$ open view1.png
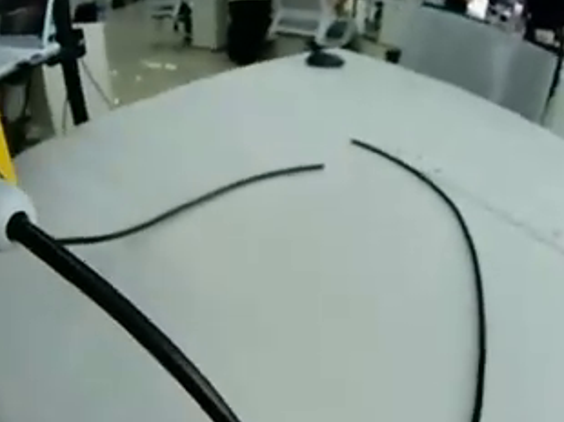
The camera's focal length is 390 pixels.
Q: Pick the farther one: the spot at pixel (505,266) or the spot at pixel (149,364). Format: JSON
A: {"answer": "spot at pixel (505,266)"}
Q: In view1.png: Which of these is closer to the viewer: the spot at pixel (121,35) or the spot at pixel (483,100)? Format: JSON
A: {"answer": "spot at pixel (483,100)"}
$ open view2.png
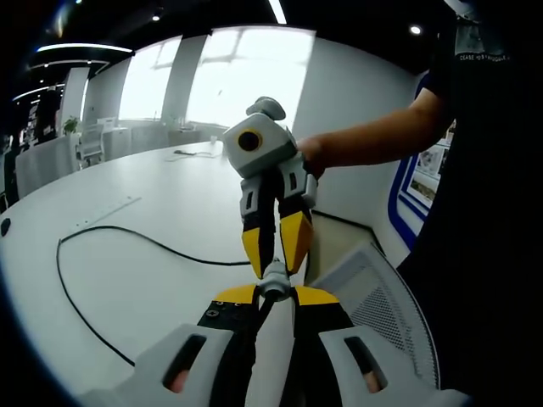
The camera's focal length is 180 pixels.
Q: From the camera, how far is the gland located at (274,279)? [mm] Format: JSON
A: {"answer_mm": 112}
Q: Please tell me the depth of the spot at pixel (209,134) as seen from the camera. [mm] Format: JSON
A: {"answer_mm": 2585}
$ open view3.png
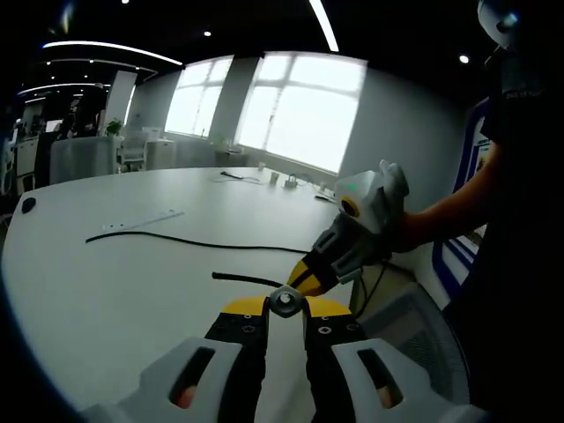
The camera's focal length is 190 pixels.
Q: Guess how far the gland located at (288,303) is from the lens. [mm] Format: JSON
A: {"answer_mm": 117}
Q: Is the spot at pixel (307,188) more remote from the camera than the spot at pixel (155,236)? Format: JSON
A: {"answer": true}
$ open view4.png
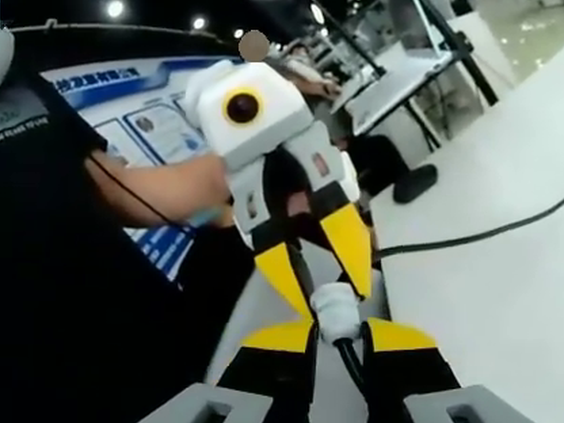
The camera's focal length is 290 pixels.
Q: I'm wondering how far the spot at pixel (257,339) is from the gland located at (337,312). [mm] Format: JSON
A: {"answer_mm": 41}
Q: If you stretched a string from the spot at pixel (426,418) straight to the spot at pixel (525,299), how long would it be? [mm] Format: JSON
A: {"answer_mm": 254}
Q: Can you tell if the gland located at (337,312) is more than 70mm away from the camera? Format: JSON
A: {"answer": true}
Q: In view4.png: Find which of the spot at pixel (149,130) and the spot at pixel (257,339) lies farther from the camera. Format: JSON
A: {"answer": "spot at pixel (149,130)"}
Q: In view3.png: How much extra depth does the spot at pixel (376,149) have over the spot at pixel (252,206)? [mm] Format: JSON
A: {"answer_mm": 1259}
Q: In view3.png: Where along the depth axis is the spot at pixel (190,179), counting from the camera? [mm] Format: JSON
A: {"answer_mm": 971}
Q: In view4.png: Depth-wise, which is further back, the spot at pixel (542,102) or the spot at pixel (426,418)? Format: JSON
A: {"answer": "spot at pixel (542,102)"}
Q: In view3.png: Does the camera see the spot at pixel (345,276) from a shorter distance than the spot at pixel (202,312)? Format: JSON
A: {"answer": true}
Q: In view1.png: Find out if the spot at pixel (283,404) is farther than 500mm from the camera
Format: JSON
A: {"answer": false}
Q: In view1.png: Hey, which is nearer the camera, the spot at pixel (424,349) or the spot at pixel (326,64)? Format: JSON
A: {"answer": "spot at pixel (424,349)"}
